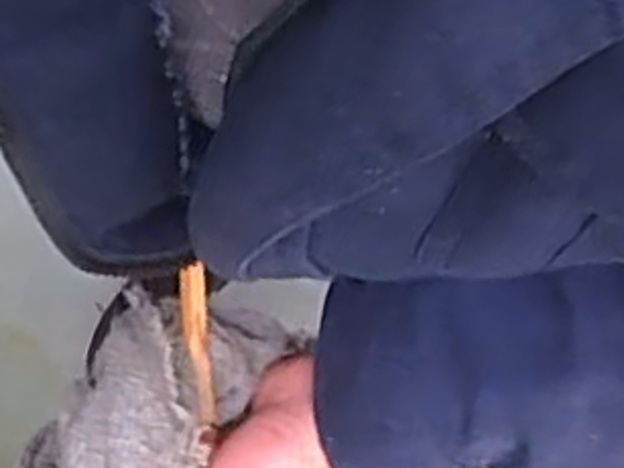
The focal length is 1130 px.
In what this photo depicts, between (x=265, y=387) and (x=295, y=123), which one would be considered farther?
(x=265, y=387)

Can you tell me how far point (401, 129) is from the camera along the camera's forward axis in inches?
8.14

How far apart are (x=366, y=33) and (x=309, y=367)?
0.846ft

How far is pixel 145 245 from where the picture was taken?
1.227 ft

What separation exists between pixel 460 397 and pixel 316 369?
2.41 inches

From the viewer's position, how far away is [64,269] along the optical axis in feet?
4.229

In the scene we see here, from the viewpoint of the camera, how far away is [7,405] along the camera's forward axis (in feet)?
4.070

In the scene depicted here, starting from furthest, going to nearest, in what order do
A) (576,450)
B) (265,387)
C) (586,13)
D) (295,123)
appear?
(265,387), (576,450), (295,123), (586,13)

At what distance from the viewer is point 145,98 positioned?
0.294 meters

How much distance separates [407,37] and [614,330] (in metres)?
0.213

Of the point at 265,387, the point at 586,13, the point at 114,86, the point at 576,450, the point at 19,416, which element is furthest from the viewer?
the point at 19,416

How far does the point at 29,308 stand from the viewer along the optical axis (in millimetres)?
1274

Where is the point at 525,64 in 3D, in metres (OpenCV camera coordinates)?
(0.036, -0.028, 0.195)

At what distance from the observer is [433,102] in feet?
0.658

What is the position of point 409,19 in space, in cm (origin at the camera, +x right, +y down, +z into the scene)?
(1.6, -3.5, 19.0)

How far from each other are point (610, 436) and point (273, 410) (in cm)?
12.4

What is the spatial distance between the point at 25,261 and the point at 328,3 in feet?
3.725

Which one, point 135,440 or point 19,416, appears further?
point 19,416

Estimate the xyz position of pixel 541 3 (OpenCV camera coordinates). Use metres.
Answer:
(0.037, -0.037, 0.187)

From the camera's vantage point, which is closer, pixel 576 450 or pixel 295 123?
pixel 295 123

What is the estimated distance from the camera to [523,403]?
0.396 metres

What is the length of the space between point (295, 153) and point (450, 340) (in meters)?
0.188

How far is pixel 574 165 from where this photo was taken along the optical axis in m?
0.239
